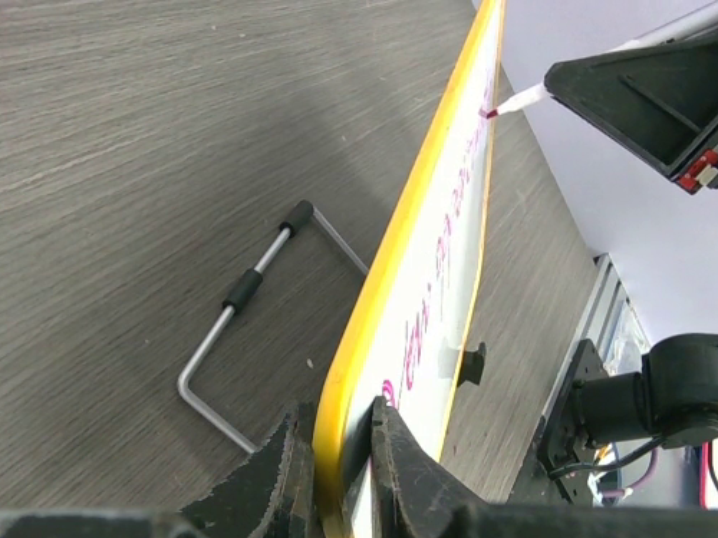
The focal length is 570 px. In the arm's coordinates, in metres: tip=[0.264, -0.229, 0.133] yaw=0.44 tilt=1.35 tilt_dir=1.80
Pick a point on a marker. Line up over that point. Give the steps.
Marker: at (682, 32)
Going straight down, the gripper lands at: (140, 474)
Offset right in the image: about 0.152 m
Offset up in the image: about 0.206 m
Image right, in the arm's axes = (cos(yaw), sin(yaw)) = (cos(0.44), sin(0.44)) = (0.905, 0.426)
Image up, in the arm's axes = (-sin(yaw), cos(yaw)) = (-0.426, 0.905)
Move = offset right * image right + offset up * image up = 0.152 * (0.905, 0.426) + 0.206 * (-0.426, 0.905) = (0.050, 0.251) m
New position = tip + move = (0.264, -0.229) + (0.050, 0.251) = (0.314, 0.022) m
Distance to move = sqrt(0.050^2 + 0.251^2) = 0.256 m
Already lined up (within 0.02 m)? 0.256 >= 0.02, so no
